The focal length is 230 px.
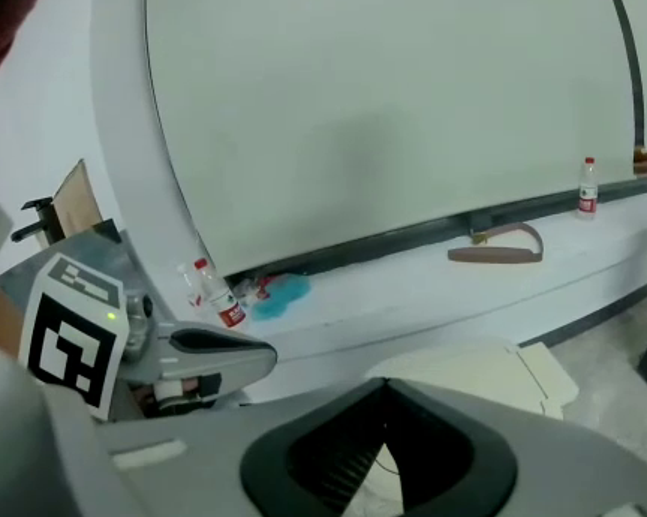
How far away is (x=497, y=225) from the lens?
23.92 inches

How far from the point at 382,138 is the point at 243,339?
55.8cm

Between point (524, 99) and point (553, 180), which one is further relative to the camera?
point (553, 180)

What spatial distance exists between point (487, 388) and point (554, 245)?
0.528 meters

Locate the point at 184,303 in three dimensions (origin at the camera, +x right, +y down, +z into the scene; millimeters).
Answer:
(-406, 123, 640)

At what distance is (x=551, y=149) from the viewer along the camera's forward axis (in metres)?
0.438

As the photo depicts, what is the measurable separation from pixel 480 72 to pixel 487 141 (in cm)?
19.9

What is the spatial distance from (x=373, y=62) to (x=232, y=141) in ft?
1.399

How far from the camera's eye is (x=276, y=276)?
0.808m

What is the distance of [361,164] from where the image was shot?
578 mm

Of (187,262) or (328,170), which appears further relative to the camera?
(187,262)

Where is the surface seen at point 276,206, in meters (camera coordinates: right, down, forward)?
(-0.136, -0.148, 0.657)

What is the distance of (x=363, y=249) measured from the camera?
2.538 feet

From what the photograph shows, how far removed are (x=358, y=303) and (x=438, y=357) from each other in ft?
0.905

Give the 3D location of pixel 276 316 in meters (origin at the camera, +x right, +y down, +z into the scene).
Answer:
(-0.137, 0.163, 0.649)

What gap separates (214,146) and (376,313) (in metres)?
0.640

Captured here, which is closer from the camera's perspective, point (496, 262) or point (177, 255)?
point (496, 262)

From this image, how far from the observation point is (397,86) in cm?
48.6

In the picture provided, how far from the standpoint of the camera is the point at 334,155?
582 mm

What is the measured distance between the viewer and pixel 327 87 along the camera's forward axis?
1.706 ft

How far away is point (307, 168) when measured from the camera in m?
0.606
